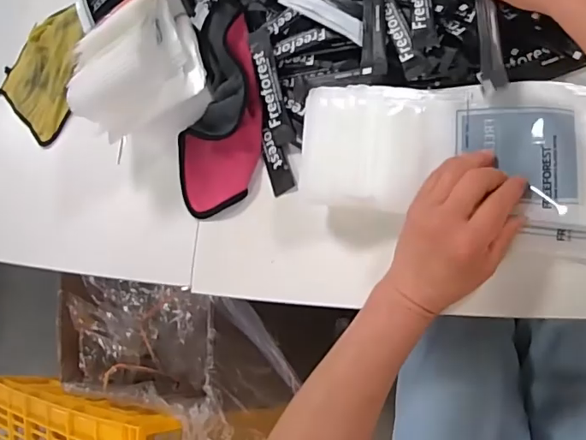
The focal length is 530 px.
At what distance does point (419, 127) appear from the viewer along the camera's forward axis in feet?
1.389

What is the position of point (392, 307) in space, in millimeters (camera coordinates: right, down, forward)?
(74, 66, 387)

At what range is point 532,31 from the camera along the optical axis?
417 mm

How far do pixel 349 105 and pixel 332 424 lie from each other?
0.255m

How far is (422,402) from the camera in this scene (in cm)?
50.2

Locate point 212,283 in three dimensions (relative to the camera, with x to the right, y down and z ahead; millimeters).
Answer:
(-82, 62, 523)

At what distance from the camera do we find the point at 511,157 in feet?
1.276

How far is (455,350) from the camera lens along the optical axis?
47.9cm

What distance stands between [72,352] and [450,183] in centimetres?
68.9

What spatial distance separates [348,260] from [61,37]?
0.604 metres

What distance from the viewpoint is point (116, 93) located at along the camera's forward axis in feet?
1.626

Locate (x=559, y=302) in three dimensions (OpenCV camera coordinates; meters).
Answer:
(0.206, 0.066, 0.370)

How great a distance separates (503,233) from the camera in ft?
1.194

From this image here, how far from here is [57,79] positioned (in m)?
0.719

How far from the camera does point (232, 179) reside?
1.701ft
